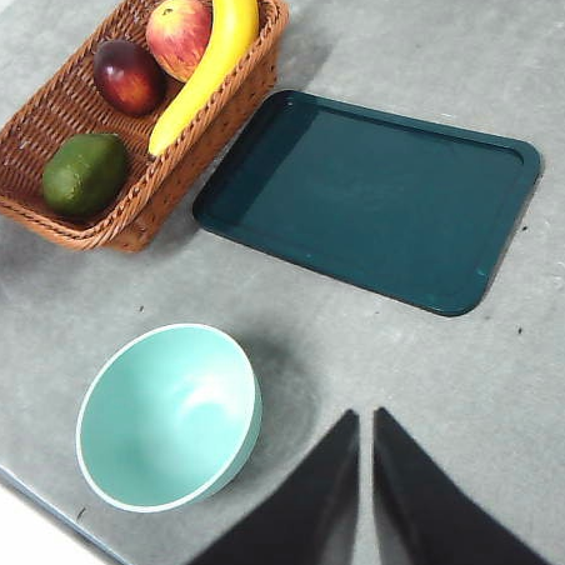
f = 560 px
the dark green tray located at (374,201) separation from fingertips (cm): 35.5
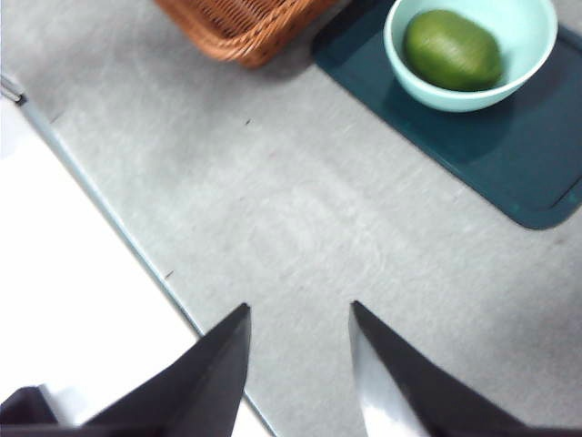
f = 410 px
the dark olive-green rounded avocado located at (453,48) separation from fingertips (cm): 27.6
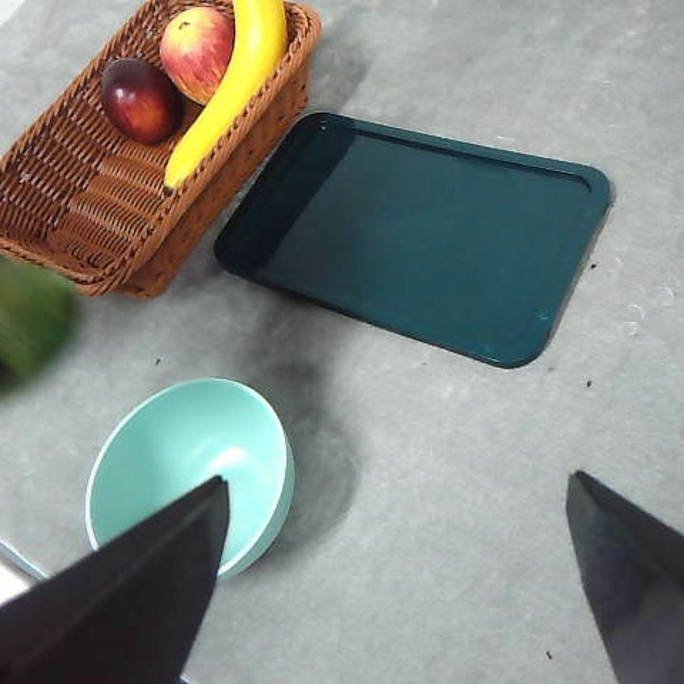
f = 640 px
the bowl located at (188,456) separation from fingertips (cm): 33.0
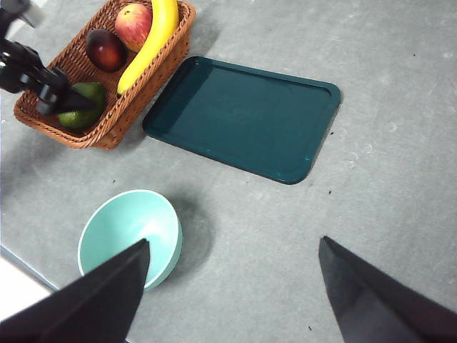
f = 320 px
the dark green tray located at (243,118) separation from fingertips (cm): 35.7
